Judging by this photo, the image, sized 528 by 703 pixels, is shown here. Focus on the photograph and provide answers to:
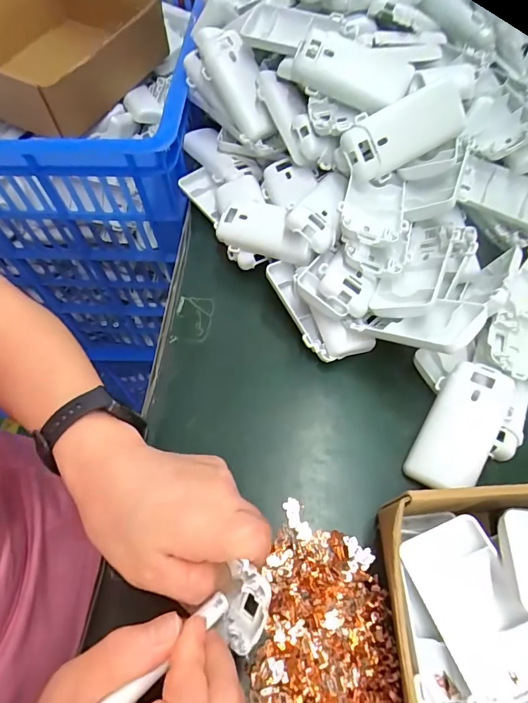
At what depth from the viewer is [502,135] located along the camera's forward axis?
35.7 cm

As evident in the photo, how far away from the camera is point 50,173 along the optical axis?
0.396 meters

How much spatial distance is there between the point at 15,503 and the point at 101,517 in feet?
0.444

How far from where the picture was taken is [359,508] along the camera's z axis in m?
0.279

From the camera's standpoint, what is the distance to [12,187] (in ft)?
1.388

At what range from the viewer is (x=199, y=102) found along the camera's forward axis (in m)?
0.418

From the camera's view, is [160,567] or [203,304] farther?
[203,304]

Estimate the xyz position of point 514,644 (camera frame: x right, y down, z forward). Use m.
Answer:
(0.120, 0.140, 0.196)

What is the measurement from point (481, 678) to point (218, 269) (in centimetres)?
32.9

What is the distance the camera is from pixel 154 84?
0.538 meters

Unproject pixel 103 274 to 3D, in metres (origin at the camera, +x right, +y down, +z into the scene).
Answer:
(-0.216, -0.103, 0.551)

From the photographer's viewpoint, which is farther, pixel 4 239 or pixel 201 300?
pixel 4 239

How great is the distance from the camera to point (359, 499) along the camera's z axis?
283 mm

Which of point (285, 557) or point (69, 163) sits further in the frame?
point (69, 163)

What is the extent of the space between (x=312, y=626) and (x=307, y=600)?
0.044 feet

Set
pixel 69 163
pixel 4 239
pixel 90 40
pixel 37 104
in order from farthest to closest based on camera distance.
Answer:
pixel 90 40, pixel 4 239, pixel 37 104, pixel 69 163

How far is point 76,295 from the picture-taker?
616mm

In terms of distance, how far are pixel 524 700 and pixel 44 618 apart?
31.7 cm

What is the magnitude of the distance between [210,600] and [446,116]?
36.5 centimetres

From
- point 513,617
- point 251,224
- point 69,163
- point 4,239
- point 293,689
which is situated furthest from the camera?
point 4,239

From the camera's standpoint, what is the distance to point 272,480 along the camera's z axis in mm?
288

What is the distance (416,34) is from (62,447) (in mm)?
432

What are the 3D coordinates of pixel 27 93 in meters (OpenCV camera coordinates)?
(-0.244, -0.267, 0.424)
